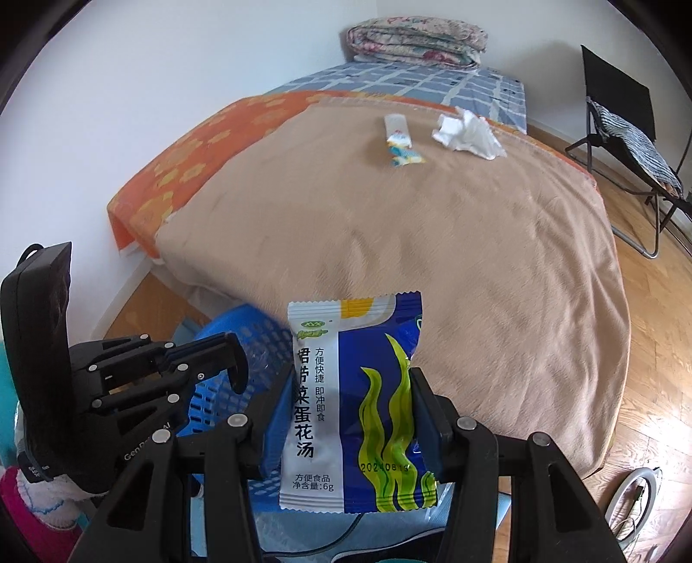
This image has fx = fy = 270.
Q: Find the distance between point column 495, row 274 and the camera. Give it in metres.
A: In camera coordinates, point column 495, row 274 has a depth of 0.244 metres.
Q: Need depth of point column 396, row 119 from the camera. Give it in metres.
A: From where the picture was taken, point column 396, row 119 is about 0.399 metres away.
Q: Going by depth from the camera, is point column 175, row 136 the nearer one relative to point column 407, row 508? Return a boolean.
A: false
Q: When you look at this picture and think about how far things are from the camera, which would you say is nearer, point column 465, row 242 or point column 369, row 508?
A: Between point column 465, row 242 and point column 369, row 508, the lens is nearest to point column 369, row 508.
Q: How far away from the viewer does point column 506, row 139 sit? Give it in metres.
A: The z-distance from the camera to point column 506, row 139 is 0.380 metres.
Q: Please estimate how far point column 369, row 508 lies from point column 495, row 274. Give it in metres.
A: A string stretched from point column 369, row 508 to point column 495, row 274 would measure 0.243 metres.
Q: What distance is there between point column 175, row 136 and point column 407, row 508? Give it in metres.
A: The actual distance between point column 175, row 136 and point column 407, row 508 is close to 1.056 metres.
